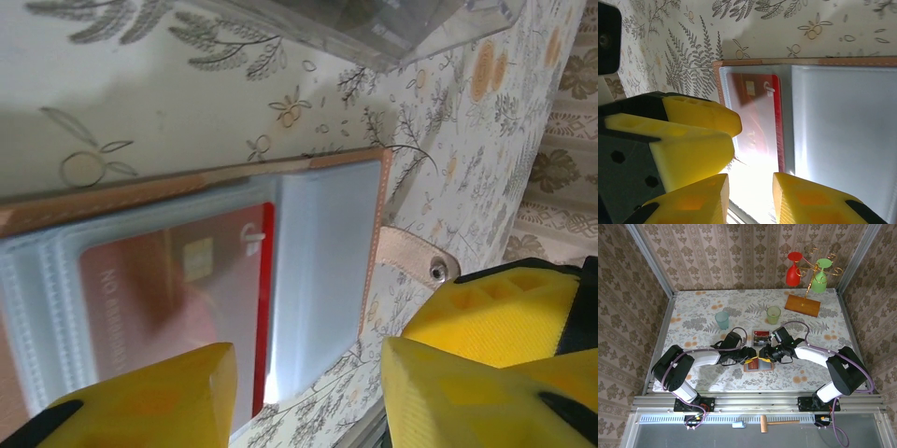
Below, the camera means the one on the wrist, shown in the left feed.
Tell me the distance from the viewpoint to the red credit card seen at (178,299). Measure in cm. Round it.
Roughly 9 cm.
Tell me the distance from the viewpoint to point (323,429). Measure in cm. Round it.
Roughly 23 cm.
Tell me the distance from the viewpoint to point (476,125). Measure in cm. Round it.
Roughly 27 cm.
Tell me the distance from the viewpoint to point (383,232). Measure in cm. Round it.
Roughly 19 cm.
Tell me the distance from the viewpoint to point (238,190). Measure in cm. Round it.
Roughly 10 cm.
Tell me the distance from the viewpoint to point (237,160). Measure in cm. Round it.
Roughly 11 cm.
